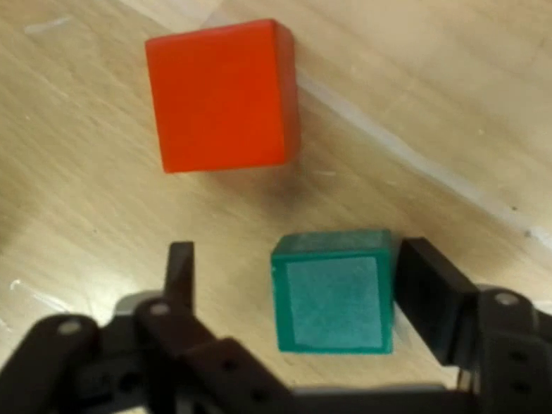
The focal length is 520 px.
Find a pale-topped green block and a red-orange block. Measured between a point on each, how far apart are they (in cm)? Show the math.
Pale-topped green block: pixel (334, 303), depth ≈ 15.7 cm
Red-orange block: pixel (224, 98), depth ≈ 15.2 cm
Offset across the image ≈ 6.9 cm
Depth offset = 15.7 - 15.2 = 0.5 cm
Straight-line distance = √(offset across the image² + depth offset²) = √(6.9² + 0.5²) = 6.9 cm
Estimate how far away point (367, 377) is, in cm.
19.2
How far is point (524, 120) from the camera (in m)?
0.16
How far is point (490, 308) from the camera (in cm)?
11.7
